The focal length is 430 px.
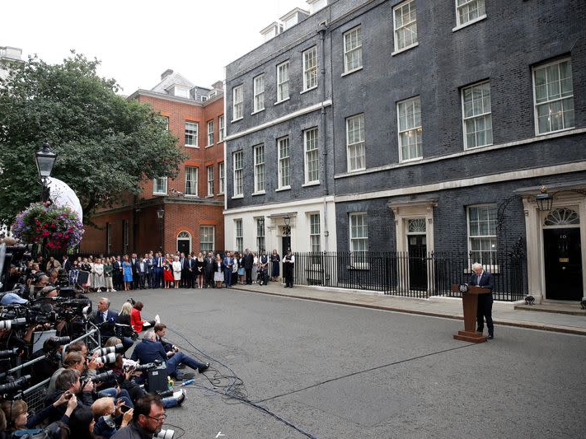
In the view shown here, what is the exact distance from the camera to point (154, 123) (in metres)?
28.0

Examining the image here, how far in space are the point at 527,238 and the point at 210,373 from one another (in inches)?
443

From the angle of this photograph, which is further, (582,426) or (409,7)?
(409,7)

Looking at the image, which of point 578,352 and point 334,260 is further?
point 334,260

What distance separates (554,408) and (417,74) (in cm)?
1489

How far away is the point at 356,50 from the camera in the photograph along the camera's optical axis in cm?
2060

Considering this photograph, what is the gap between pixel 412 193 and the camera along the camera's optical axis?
1778 centimetres

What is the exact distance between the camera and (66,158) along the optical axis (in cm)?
2127

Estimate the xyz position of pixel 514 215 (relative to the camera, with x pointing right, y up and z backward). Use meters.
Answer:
(7.38, 0.14, -14.66)

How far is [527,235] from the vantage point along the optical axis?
1411cm

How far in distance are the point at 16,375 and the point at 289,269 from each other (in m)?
17.0

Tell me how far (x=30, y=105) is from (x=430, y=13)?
19.3 metres

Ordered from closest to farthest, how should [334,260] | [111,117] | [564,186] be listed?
[564,186], [334,260], [111,117]

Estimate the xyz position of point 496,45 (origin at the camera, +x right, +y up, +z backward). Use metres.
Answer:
(7.15, 6.11, -15.45)

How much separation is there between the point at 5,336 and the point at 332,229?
16.6 meters

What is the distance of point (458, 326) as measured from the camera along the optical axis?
11.5 meters

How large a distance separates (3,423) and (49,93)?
24.3 m

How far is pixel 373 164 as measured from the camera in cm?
1946

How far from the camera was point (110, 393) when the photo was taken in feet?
16.9

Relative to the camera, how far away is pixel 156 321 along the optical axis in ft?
27.9

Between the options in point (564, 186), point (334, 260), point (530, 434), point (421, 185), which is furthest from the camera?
point (334, 260)

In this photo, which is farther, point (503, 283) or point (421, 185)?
point (421, 185)

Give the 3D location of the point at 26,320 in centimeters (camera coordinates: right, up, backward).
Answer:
(-334, -127, -533)
